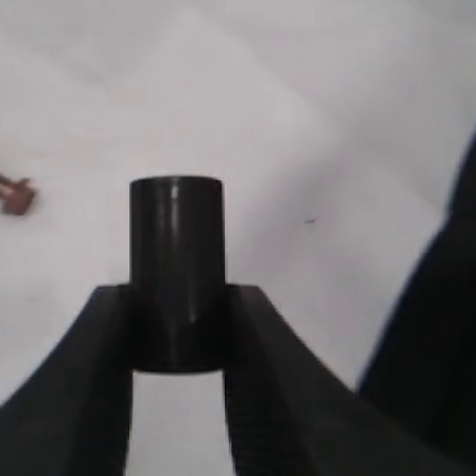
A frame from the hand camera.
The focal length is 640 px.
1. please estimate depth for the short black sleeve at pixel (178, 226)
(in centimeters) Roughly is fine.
11
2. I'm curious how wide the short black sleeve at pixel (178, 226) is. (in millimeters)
17
